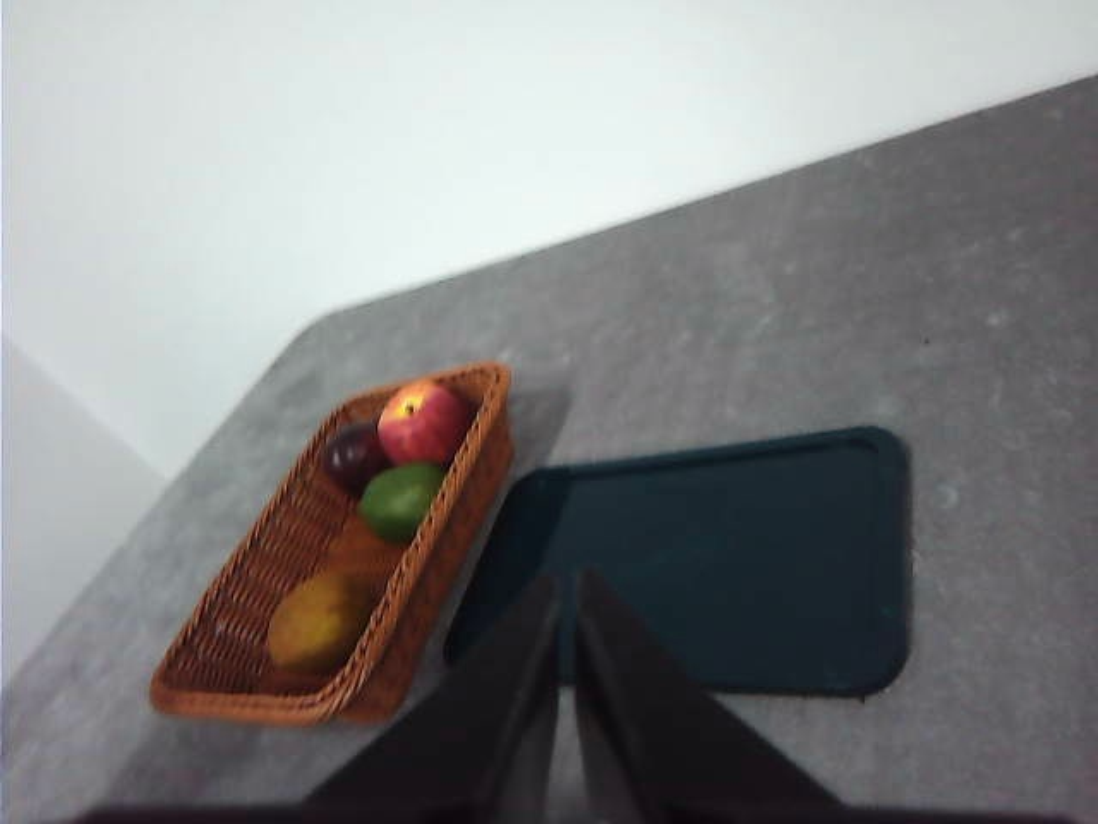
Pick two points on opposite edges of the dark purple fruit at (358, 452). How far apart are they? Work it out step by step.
Actual size ≈ 5.1 cm
Opposite edges: (334, 479), (377, 432)
Apparent size = √((377 - 334)² + (479 - 432)²) = 64 px
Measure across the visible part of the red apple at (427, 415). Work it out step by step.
Actual size ≈ 6.2 cm
Opposite edges: (404, 462), (442, 387)
Apparent size = √((442 - 404)² + (462 - 387)²) = 84 px
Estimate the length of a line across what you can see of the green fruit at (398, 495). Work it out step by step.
Actual size ≈ 5.5 cm
Opposite edges: (378, 534), (415, 464)
Apparent size = √((415 - 378)² + (534 - 464)²) = 79 px
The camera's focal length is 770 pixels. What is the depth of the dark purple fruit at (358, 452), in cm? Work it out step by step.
Distance from the camera = focal length · actual size / apparent size = 770 · 5.1 / 64 = 61.4 cm
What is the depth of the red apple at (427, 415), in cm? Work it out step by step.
Distance from the camera = focal length · actual size / apparent size = 770 · 6.2 / 84 = 56.8 cm
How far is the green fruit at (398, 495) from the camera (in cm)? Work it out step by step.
Distance from the camera = focal length · actual size / apparent size = 770 · 5.5 / 79 = 53.6 cm
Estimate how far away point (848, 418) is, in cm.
46.5
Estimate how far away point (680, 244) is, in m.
0.722
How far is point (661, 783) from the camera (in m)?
0.069
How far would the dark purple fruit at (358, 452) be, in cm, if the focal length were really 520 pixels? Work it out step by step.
Distance from the camera = focal length · actual size / apparent size = 520 · 5.1 / 64 = 41.4 cm
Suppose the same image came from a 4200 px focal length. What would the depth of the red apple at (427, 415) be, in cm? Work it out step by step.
Distance from the camera = focal length · actual size / apparent size = 4200 · 6.2 / 84 = 310.0 cm
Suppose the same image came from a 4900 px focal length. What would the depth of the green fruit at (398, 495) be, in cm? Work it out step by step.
Distance from the camera = focal length · actual size / apparent size = 4900 · 5.5 / 79 = 341.1 cm
